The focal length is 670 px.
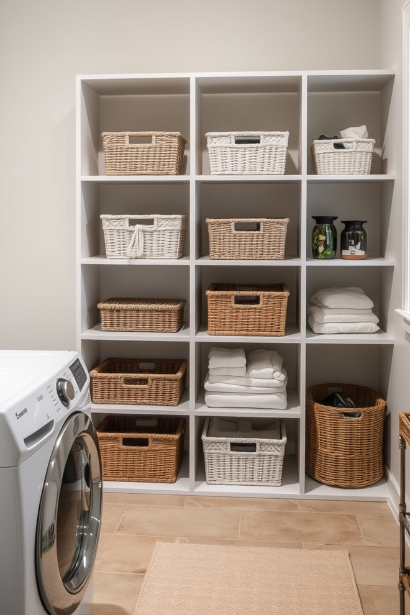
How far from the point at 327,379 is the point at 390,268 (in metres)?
0.72

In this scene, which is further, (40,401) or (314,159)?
(314,159)

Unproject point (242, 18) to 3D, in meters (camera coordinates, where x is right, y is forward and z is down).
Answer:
(0.19, 3.30, -1.48)

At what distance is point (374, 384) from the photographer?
350 centimetres

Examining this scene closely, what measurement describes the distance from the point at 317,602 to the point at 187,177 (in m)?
1.83

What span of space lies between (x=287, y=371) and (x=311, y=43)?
5.60ft

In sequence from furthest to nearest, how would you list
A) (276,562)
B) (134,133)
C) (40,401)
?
1. (134,133)
2. (276,562)
3. (40,401)

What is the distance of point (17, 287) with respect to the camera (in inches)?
141

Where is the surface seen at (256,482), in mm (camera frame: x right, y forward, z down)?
(243, 3233, 826)

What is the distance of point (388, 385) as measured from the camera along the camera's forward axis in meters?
3.22

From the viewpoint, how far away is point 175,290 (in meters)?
3.54

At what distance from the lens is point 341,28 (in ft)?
10.7

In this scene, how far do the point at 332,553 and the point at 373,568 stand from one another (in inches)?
6.8

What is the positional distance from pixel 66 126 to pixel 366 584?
254 centimetres

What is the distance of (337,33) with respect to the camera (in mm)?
3273

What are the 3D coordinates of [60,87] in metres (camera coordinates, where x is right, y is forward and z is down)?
(-0.76, 3.43, -1.16)

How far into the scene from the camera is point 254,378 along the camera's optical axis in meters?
3.14

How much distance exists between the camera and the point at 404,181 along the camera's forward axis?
2.79 m

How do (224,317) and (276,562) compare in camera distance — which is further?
(224,317)

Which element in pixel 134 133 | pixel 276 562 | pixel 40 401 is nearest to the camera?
pixel 40 401

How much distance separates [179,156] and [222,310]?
768 millimetres

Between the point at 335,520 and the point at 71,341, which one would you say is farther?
the point at 71,341

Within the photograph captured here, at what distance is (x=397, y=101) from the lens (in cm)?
290
